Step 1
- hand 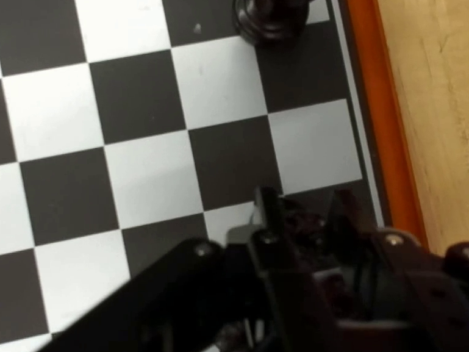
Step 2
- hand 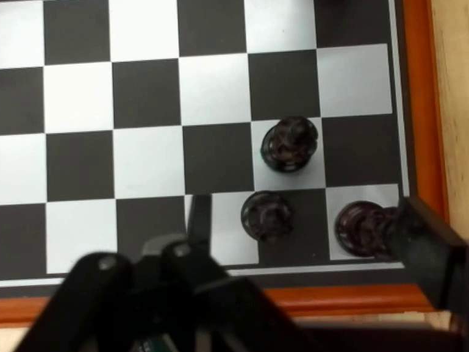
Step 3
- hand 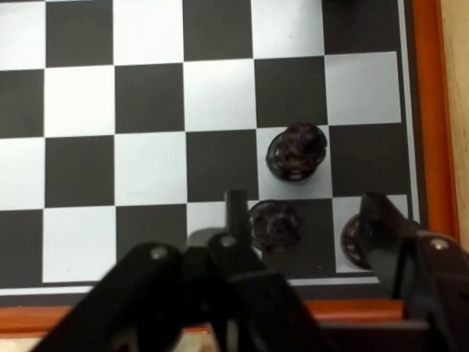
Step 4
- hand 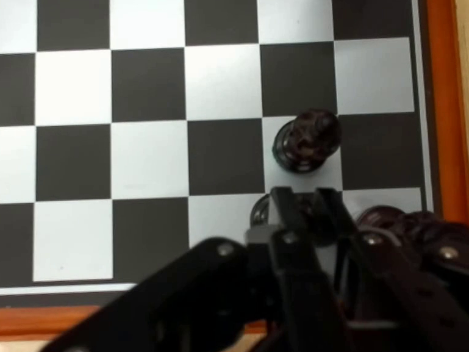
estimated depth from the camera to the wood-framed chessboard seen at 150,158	23 centimeters
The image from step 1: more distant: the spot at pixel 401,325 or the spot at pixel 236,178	The spot at pixel 236,178
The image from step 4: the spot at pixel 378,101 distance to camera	24 centimeters
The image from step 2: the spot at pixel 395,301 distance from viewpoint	25 centimeters
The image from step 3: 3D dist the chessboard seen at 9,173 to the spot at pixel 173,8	13 centimeters
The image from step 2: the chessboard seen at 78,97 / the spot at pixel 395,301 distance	21 centimeters
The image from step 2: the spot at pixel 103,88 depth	26 centimeters
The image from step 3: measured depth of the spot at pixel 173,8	26 centimeters
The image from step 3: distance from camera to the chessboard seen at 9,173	25 centimeters
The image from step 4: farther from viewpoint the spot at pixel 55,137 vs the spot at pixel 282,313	The spot at pixel 55,137
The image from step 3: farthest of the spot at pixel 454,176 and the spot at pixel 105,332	The spot at pixel 454,176
